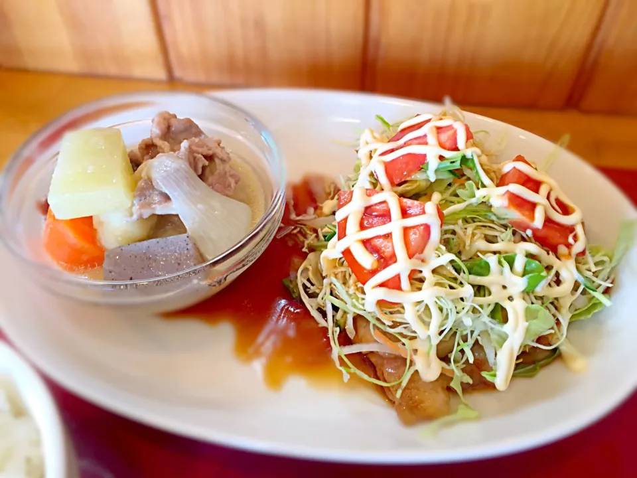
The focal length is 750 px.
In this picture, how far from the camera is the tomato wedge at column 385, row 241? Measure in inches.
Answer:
11.0 in
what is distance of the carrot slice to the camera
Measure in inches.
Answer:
11.9 in
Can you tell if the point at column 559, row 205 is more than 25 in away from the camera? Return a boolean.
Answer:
false
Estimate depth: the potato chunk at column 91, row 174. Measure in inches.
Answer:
11.5 in
